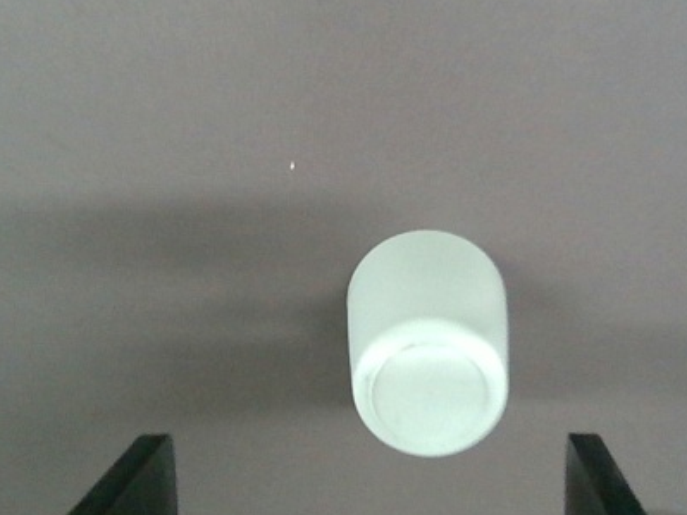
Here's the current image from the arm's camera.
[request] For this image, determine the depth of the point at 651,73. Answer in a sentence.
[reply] Looking through the camera, the point at 651,73 is about 27.4 centimetres away.
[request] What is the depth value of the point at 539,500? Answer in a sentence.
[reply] The depth at the point at 539,500 is 34.6 centimetres.
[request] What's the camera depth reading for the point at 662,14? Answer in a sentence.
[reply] The point at 662,14 is at a depth of 26.6 centimetres.
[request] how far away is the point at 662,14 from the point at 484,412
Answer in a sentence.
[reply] The real-world distance between the point at 484,412 and the point at 662,14 is approximately 18.2 centimetres.
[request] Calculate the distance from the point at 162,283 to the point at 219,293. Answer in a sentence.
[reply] The point at 162,283 and the point at 219,293 sit about 2.7 centimetres from each other.
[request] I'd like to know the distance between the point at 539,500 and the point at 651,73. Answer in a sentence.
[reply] The actual distance between the point at 539,500 and the point at 651,73 is close to 22.1 centimetres.
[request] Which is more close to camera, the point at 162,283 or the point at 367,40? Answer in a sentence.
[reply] Depth-wise, of the point at 162,283 and the point at 367,40, the nearer is the point at 367,40.
